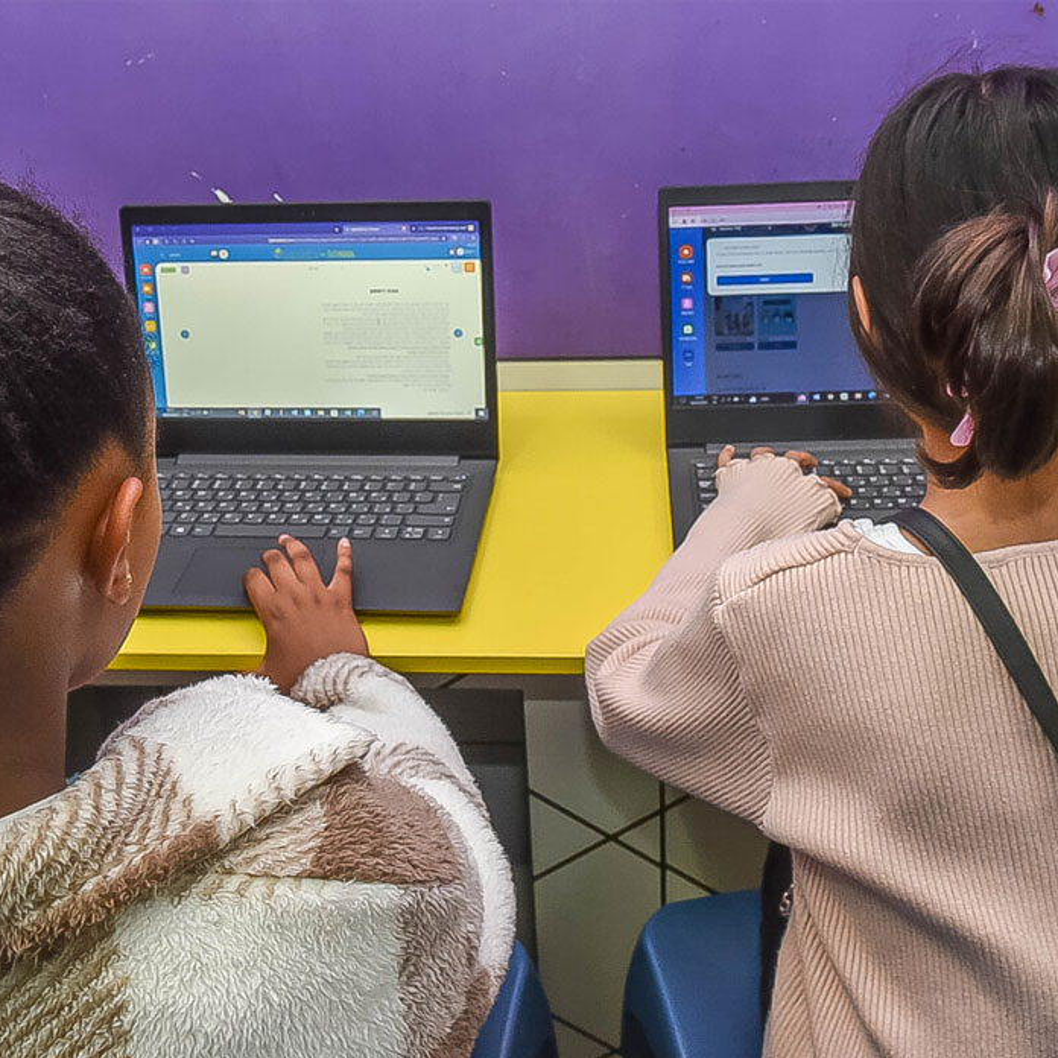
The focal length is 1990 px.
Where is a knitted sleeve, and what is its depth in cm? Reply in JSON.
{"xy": [689, 648], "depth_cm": 135.5}
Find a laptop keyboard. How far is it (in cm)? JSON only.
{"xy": [312, 505], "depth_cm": 174.4}
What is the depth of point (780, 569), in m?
1.274
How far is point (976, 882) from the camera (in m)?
1.276
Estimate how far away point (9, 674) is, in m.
1.134
